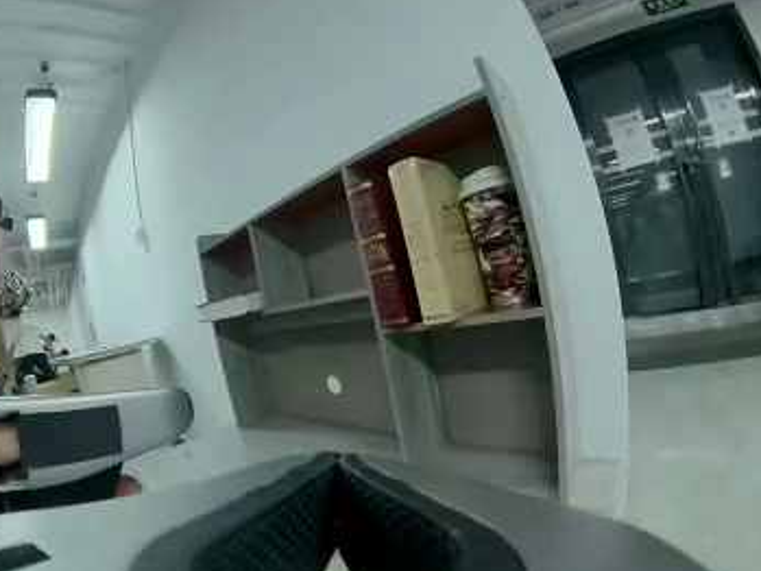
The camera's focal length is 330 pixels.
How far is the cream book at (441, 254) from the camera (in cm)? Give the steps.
Actual span ≈ 21.9 cm
Edge pixels: (417, 157), (457, 318)
Apparent span = √((457 - 417)² + (318 - 157)²) = 166 px
Depth = focal length × actual span / apparent span = 330 × 21.9 / 166 = 43.5 cm
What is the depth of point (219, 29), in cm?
96.4
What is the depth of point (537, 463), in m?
0.464
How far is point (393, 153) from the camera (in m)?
0.490
